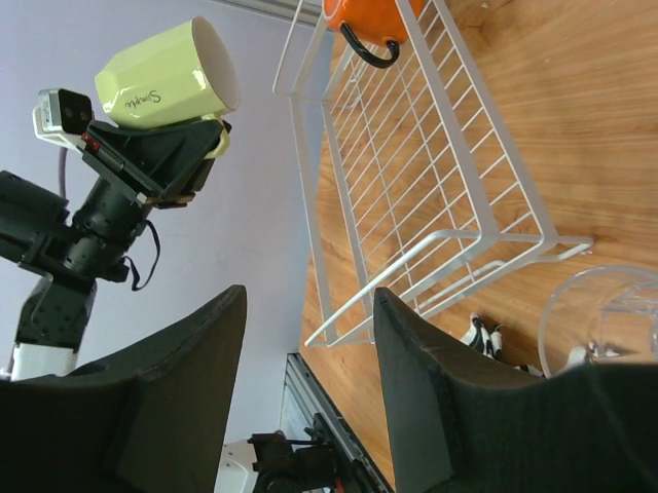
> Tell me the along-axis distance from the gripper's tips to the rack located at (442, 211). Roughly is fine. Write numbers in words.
Two hundred fifteen millimetres
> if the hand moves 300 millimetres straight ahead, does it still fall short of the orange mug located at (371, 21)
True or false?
True
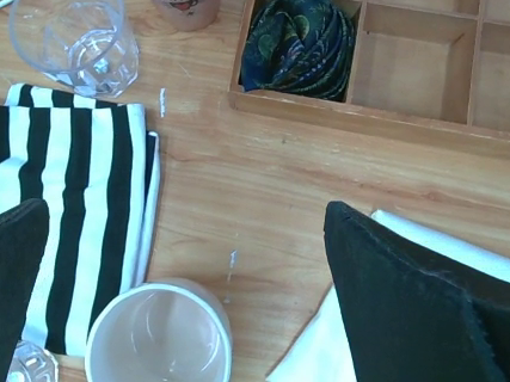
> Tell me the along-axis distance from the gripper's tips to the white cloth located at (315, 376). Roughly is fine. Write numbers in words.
Twelve millimetres
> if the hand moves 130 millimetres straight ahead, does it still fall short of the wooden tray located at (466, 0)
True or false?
True
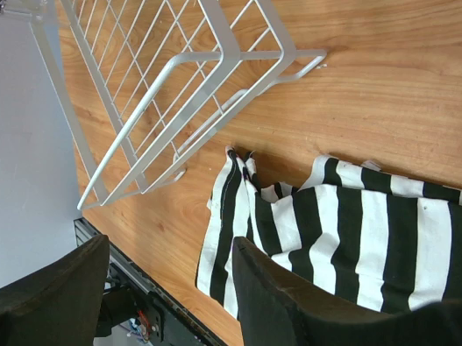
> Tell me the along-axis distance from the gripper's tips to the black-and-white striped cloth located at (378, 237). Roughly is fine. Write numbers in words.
Fifty-five millimetres
